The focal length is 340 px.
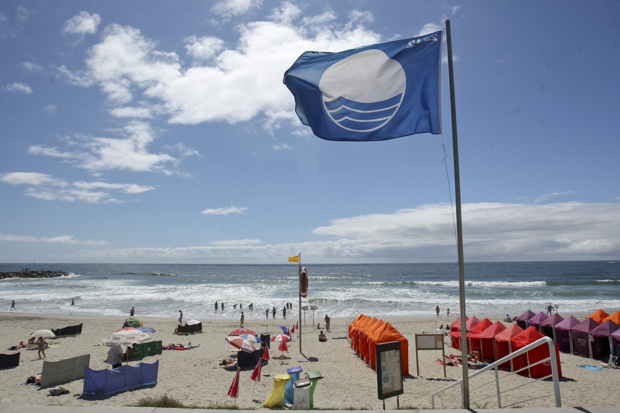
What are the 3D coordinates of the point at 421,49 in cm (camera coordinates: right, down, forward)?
(201, -284, 604)

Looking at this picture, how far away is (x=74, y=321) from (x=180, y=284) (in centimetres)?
4532

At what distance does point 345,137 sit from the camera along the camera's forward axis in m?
6.43

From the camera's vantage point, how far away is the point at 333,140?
21.5 feet

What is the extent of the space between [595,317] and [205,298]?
145ft

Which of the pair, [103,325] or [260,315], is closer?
[103,325]

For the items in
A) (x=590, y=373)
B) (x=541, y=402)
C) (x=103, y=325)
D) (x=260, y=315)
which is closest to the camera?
(x=541, y=402)

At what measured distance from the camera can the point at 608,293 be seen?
47.0 meters

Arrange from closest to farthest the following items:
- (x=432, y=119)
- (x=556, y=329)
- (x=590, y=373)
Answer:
1. (x=432, y=119)
2. (x=590, y=373)
3. (x=556, y=329)

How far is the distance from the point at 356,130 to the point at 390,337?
10061mm

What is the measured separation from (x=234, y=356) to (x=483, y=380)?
11.4 m

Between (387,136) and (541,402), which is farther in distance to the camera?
(541,402)

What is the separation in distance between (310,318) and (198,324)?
37.0ft

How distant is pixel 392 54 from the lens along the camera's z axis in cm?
616

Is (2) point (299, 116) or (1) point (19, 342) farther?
(1) point (19, 342)

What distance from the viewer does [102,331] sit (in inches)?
937

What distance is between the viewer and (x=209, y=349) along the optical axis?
18.8 metres

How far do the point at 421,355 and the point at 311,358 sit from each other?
563 centimetres

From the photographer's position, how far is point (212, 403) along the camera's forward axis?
1058cm

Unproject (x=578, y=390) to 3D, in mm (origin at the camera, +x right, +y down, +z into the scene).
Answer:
(9463, 6466, 11797)

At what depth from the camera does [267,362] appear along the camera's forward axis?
15953mm

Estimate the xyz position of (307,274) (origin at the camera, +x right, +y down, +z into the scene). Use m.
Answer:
(-0.14, 3.30, 16.17)

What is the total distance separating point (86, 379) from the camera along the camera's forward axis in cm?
1116
